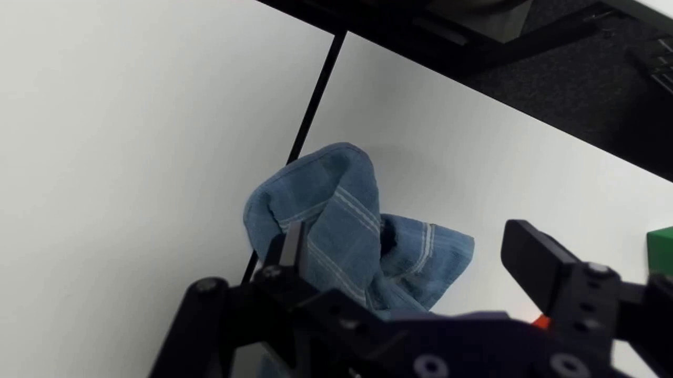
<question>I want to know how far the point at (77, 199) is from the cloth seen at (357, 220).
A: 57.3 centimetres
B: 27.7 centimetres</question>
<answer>B</answer>
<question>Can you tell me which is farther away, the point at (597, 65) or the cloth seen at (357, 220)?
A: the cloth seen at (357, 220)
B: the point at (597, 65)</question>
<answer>B</answer>
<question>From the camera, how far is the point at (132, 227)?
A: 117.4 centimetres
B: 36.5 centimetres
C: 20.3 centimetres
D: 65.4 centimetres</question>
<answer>B</answer>
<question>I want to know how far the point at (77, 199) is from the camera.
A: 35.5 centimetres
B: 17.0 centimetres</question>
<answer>A</answer>
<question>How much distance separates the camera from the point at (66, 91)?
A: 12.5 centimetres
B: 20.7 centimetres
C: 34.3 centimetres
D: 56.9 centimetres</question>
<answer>C</answer>
